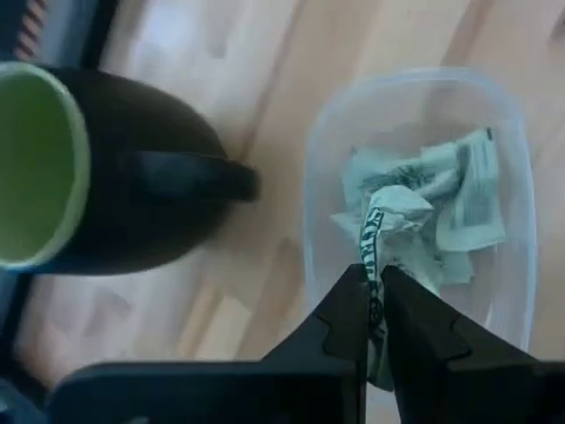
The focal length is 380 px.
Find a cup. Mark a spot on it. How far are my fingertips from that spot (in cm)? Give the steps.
Where the fingertips would meet: at (375, 282), depth ~ 11.0 cm
Cup: at (102, 183), depth ~ 14.8 cm
Forward = object depth - fingertip depth = 14.8 - 11.0 = 3.8 cm
Right of the fingertips ~ -10.3 cm
Down from the fingertips ~ -3.2 cm
Distance = sqrt(forward**2 + right**2 + down**2) = sqrt(3.8**2 + (-10.3)**2 + (-3.2)**2) = 11.4 cm
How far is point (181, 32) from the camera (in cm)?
25.5
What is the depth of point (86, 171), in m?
0.14
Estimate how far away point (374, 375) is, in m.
0.09
